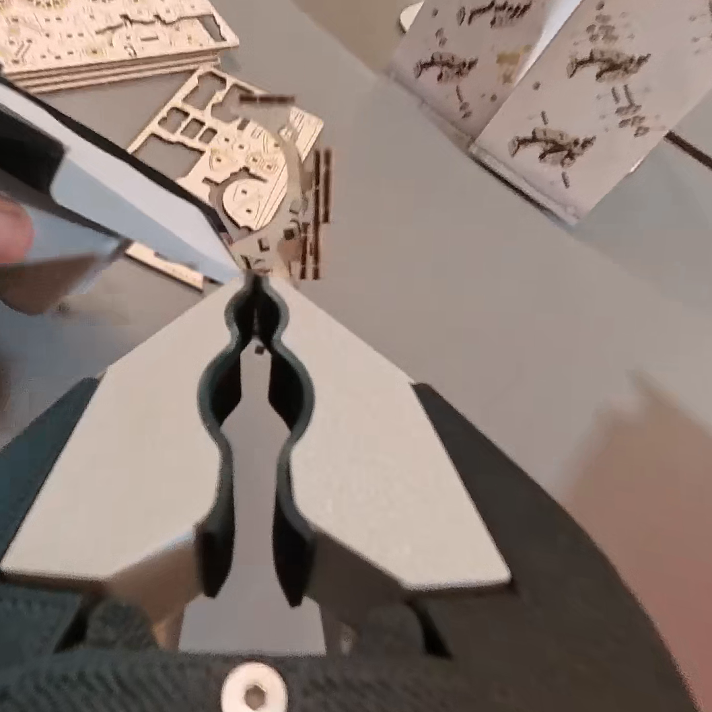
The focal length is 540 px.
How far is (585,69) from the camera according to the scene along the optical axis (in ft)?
1.17

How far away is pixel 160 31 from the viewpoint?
327mm

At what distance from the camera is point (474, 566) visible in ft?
0.23

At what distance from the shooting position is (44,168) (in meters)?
0.13

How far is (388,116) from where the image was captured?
38.6cm

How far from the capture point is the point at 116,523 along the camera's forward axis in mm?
66

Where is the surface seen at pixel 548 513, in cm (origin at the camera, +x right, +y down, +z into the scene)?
(2.3, 2.0, 8.0)

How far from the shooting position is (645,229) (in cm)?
42.6

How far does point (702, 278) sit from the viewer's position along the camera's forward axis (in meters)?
0.42

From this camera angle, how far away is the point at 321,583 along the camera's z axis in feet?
0.24

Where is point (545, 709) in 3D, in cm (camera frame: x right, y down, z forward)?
(1.7, 3.4, 5.9)
